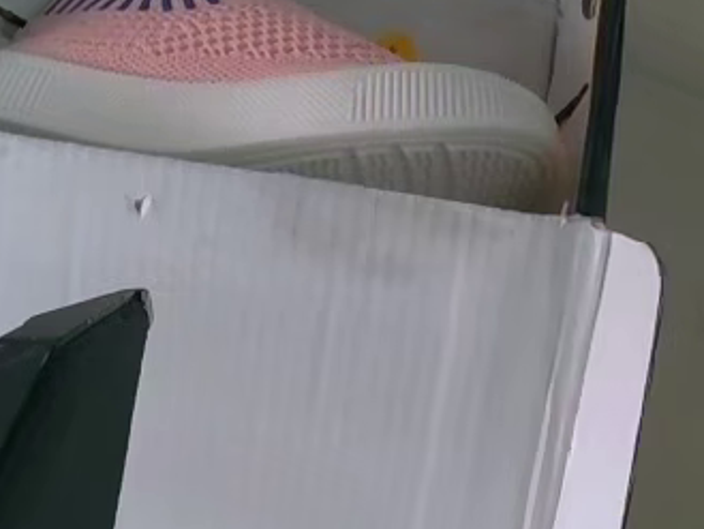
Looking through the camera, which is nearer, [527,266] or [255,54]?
[527,266]

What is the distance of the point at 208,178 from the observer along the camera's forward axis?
0.167m

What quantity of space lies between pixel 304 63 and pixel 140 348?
0.112m

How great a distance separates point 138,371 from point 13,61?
12.5 centimetres

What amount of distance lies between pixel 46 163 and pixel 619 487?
129 millimetres

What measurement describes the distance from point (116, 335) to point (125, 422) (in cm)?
1.0

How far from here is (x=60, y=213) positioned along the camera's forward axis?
0.170 metres

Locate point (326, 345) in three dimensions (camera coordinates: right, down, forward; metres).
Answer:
(-0.005, 0.016, 0.168)

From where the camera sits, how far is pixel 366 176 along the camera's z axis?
195 millimetres

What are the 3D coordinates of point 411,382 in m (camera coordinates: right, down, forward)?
(0.012, 0.024, 0.168)

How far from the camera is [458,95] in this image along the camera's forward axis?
19.6 centimetres

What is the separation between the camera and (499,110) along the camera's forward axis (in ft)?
0.639

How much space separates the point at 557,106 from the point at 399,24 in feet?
0.187

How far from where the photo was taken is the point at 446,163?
19.4cm

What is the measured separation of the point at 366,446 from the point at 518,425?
3.1cm

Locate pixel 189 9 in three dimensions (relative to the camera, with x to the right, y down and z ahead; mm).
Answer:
(-39, -62, 206)

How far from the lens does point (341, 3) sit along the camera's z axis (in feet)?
0.853

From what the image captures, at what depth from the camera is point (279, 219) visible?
0.544ft

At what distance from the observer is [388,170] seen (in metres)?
0.195
